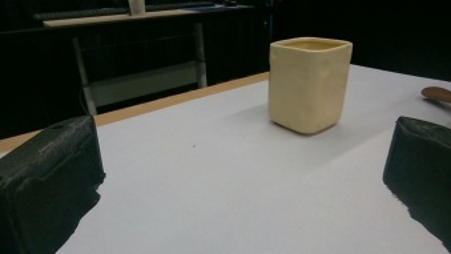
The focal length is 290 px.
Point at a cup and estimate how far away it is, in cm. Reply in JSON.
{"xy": [310, 60], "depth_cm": 32.9}
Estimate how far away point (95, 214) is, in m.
0.26
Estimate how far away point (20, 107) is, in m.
1.49
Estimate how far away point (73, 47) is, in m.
1.49
